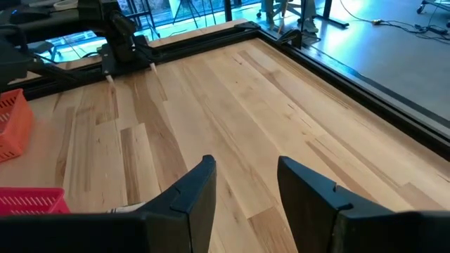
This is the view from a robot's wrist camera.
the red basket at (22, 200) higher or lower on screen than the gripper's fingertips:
lower
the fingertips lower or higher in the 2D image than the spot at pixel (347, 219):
higher
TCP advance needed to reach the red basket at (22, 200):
12 cm
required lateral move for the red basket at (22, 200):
left
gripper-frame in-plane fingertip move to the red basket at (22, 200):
26 cm to the left, then 12 cm down
